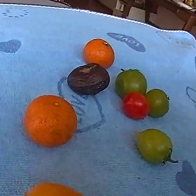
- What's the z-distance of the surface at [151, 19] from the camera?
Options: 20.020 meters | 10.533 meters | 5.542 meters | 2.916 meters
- 2.916 meters
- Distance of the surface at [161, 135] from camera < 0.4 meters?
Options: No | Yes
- Yes
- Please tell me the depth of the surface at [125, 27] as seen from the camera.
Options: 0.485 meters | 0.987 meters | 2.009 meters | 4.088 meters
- 0.485 meters
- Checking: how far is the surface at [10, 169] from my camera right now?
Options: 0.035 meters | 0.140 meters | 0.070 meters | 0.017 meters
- 0.140 meters
